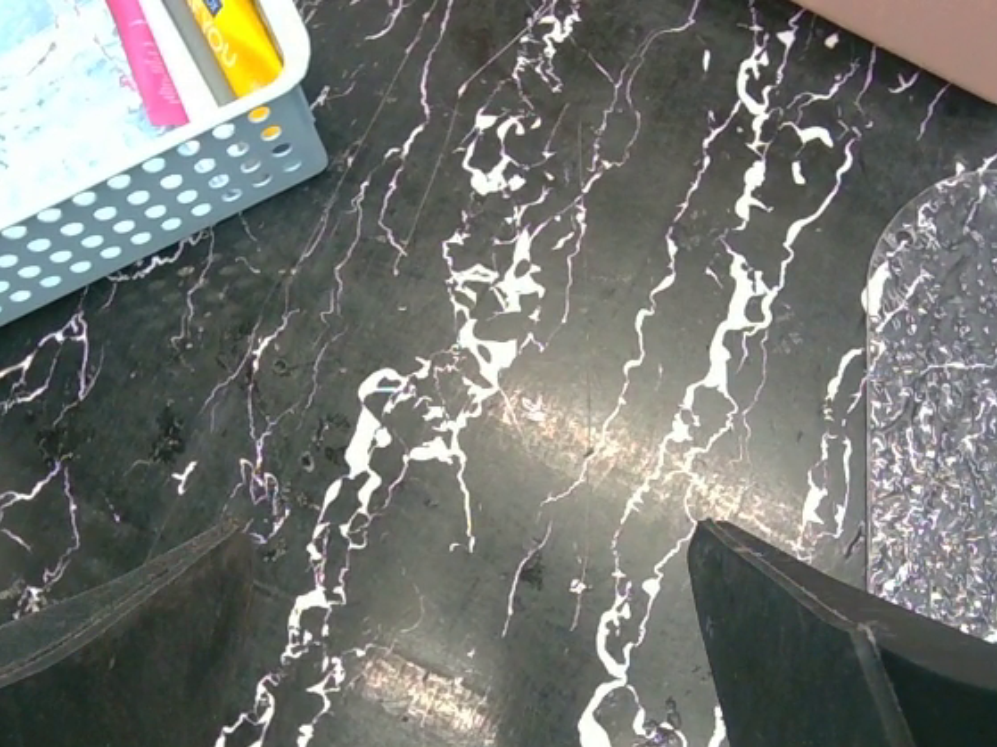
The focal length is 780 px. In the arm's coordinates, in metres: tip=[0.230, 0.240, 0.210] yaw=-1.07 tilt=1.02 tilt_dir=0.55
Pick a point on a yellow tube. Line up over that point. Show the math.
Yellow tube: at (257, 61)
Going straight down, the gripper lands at: (491, 541)
Offset right in the image ≈ -0.098 m
Offset up in the image ≈ 0.208 m
Image right, in the arm's axes = (cos(yaw), sin(yaw)) = (cos(-1.07), sin(-1.07)) = (0.480, -0.877)
Image up, in the arm's axes = (-sin(yaw), cos(yaw)) = (0.877, 0.480)
Move = offset right × image right + offset up × image up = -0.098 × (0.480, -0.877) + 0.208 × (0.877, 0.480) = (0.135, 0.186) m
Goal = tip + move = (0.230, 0.240) + (0.135, 0.186) = (0.365, 0.426) m
Distance to move = √(0.135² + 0.186²) = 0.230 m
Lined up already (within 0.02 m)? 0.230 ≥ 0.02, so no
